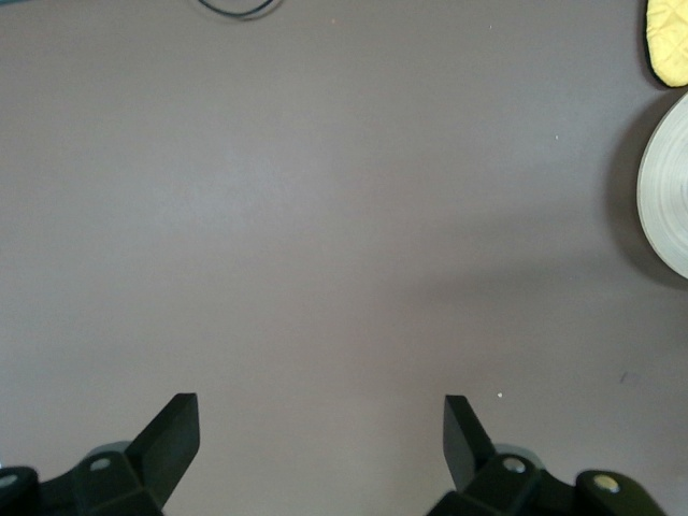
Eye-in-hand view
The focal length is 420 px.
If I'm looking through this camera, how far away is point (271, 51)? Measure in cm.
I'd estimate 59.1 cm.
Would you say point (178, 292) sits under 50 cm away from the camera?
no
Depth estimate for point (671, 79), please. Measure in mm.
Its depth is about 556 mm.
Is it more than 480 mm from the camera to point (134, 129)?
yes
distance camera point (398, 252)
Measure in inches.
Approximately 24.4 in.
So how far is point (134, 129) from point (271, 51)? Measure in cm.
The distance is about 23.3 cm.
